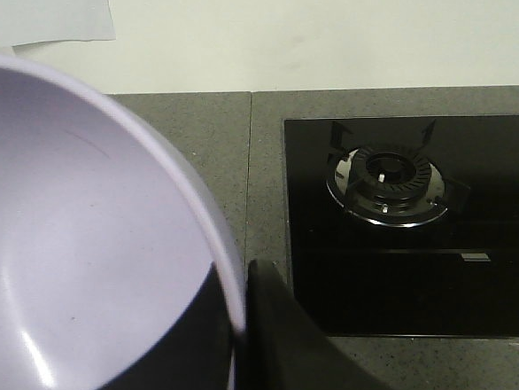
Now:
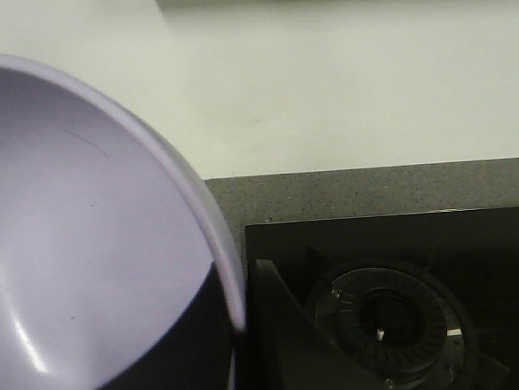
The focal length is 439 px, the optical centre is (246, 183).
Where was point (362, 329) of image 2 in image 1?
[369, 173]
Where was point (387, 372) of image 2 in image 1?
[384, 198]
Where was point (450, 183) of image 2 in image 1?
[451, 100]
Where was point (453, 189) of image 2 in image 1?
[453, 103]
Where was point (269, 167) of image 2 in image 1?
[305, 84]
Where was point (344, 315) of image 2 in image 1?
[356, 164]
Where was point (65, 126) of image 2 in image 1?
moved
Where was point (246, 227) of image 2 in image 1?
[285, 121]
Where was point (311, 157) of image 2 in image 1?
[339, 76]
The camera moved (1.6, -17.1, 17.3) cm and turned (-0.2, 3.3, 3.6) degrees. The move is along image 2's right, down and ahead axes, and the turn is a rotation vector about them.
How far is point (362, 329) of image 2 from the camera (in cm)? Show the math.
In image 1: (369, 173)
Lens distortion: small
Without the rotation = (369, 173) rotated by (0.2, -3.3, -3.6) degrees = (341, 165)
Disparity in y = 165 - 329 = -164 px
Pixels from centre = 165 - 183 = -18 px
Depth = (focal length · move down - pixels from centre · move ahead) / disparity = (439 · (-17.1) - (-18) · 17.3) / (-164) = (-7506.9 - (-311.4)) / (-164) = -7195.5 / (-164) = 43.9 cm
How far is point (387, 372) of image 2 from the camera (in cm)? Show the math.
In image 1: (384, 198)
Lens distortion: small
Without the rotation = (384, 198) rotated by (0.2, -3.3, -3.6) degrees = (357, 188)
Disparity in y = 188 - 372 = -184 px
Pixels from centre = 188 - 183 = 5 px
Depth = (focal length · move down - pixels from centre · move ahead) / disparity = (439 · (-17.1) - 5 · 17.3) / (-184) = (-7506.9 - 86.5) / (-184) = -7593.4 / (-184) = 41.3 cm
